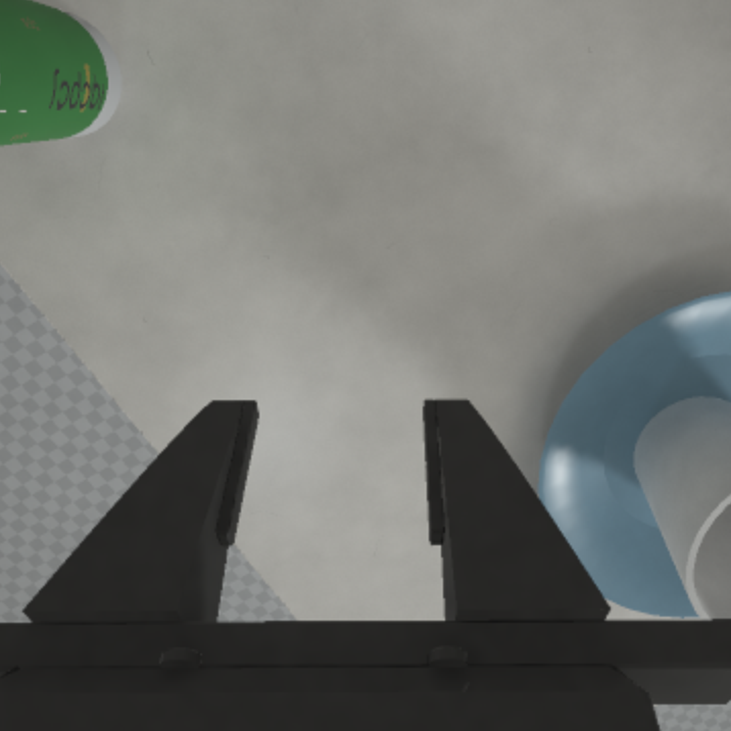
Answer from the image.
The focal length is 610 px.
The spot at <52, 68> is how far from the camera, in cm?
Approx. 19.0 centimeters
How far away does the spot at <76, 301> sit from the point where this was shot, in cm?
Approx. 28.4 centimeters
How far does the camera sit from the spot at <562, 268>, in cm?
Approx. 28.0 centimeters
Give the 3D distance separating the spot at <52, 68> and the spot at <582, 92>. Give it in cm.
Approx. 20.3 centimeters
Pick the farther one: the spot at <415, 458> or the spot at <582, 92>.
The spot at <415, 458>
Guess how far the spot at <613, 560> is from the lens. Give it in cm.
Approx. 32.9 centimeters
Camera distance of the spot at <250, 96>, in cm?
Approx. 24.9 centimeters
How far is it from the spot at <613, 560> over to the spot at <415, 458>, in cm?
Approx. 11.9 centimeters
